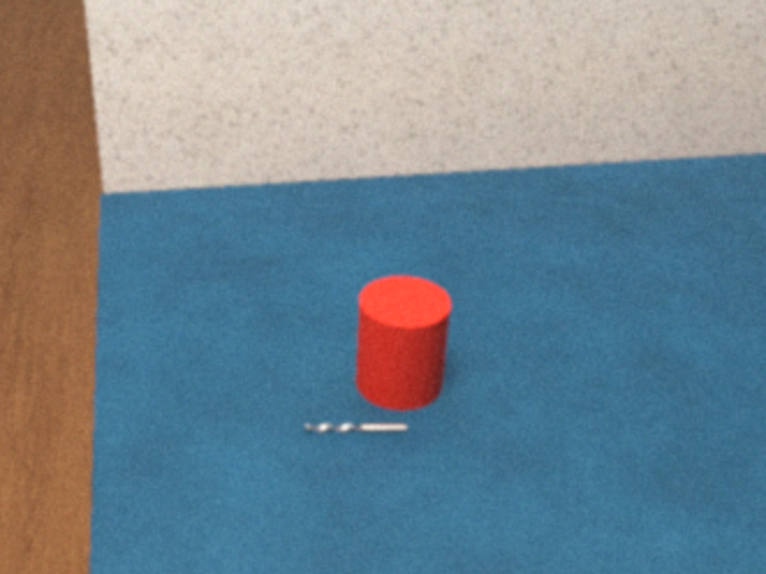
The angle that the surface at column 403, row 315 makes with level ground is 2 degrees.
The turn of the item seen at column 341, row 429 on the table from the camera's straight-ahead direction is 84 degrees.
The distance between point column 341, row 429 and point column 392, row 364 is 4 cm.
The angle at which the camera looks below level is 33 degrees.
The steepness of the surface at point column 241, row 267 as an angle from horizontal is 0 degrees.
